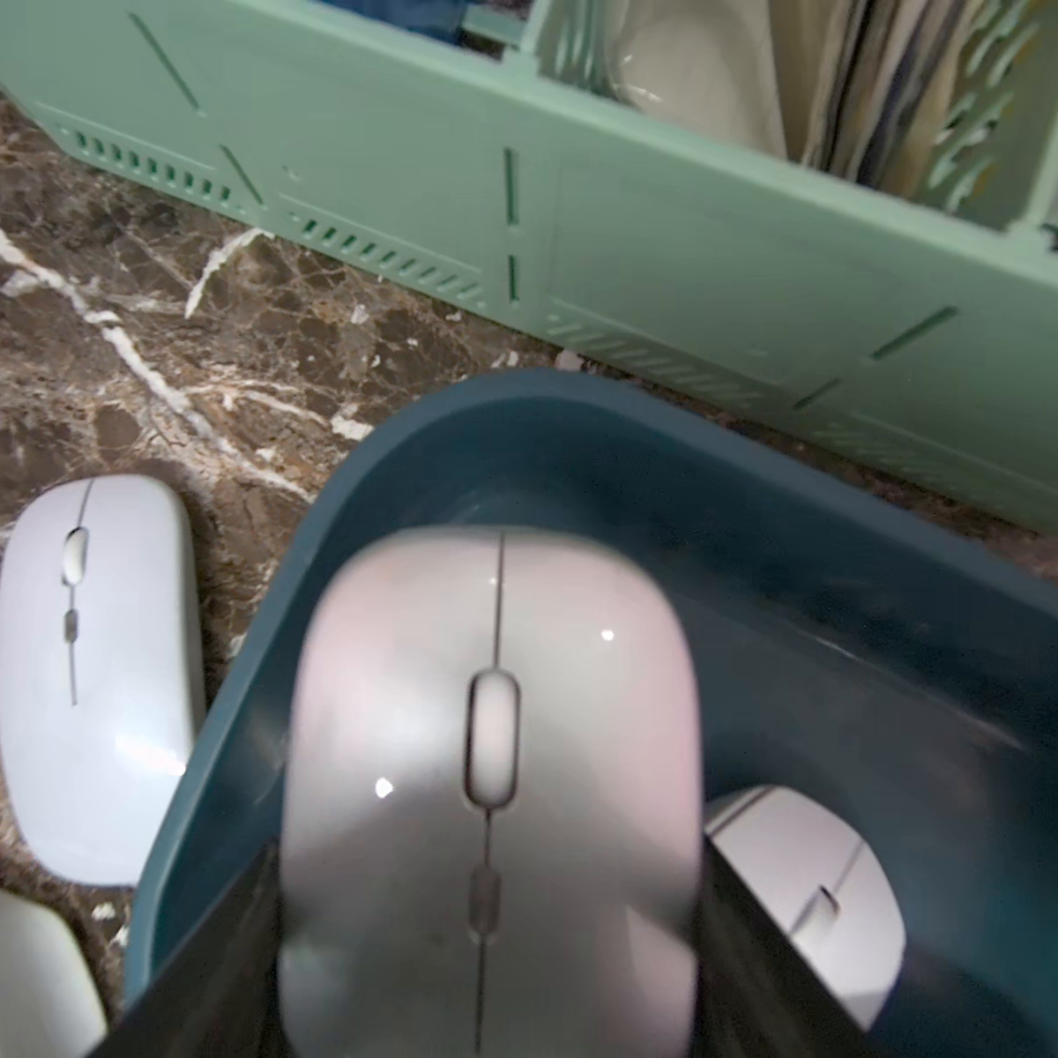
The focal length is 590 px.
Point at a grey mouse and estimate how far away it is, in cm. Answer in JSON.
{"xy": [492, 868], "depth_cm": 7.7}
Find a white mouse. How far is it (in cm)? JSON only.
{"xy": [99, 629], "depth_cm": 16.3}
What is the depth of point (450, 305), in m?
0.188
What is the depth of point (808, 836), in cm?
14.6
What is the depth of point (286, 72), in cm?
11.4
